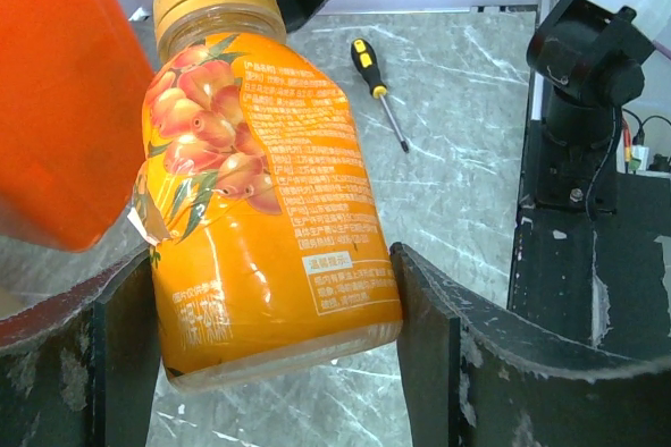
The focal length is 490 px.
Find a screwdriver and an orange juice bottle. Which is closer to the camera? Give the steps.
Screwdriver: pixel (361, 50), depth: about 63.6 cm
Orange juice bottle: pixel (277, 300), depth: about 10.0 cm
Compare the depths: 10.0 < 63.6
Answer: orange juice bottle
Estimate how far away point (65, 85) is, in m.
0.495
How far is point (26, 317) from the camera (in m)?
0.087
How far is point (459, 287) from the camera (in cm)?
10.6
